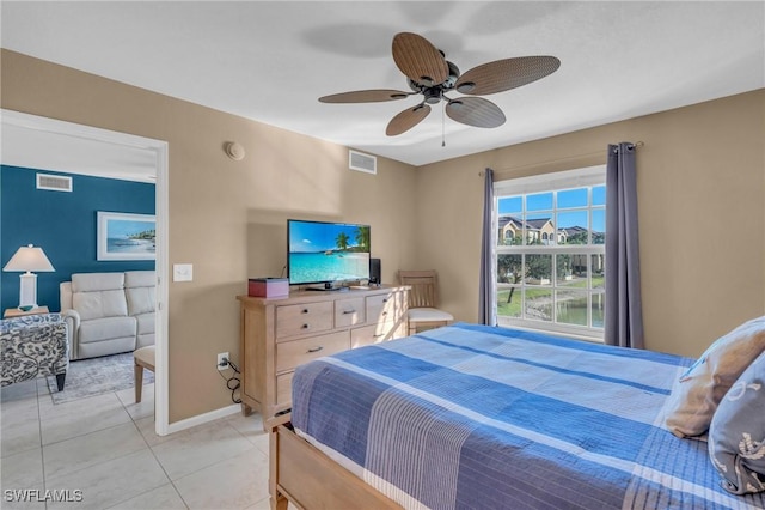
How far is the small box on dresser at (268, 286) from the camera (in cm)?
266.5
